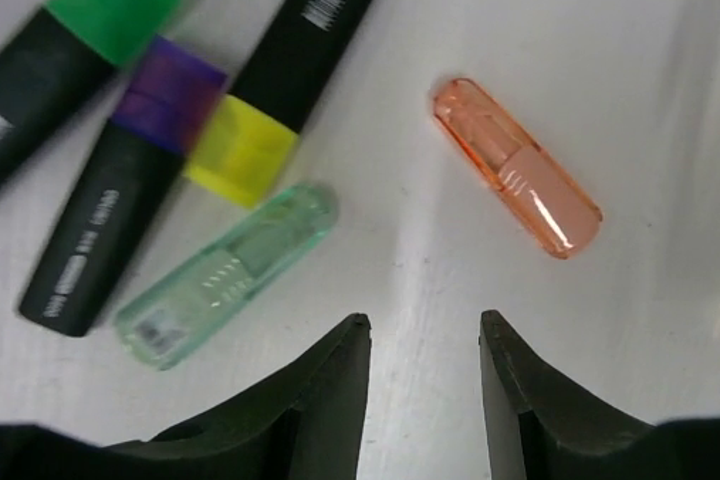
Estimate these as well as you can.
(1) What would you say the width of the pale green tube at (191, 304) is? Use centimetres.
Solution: 2.3
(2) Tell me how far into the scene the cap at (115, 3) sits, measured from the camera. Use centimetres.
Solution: 17.6
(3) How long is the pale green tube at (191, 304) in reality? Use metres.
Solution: 0.088
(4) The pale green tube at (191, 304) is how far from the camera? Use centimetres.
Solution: 19.4
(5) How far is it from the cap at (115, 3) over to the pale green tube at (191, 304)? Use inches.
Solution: 3.9
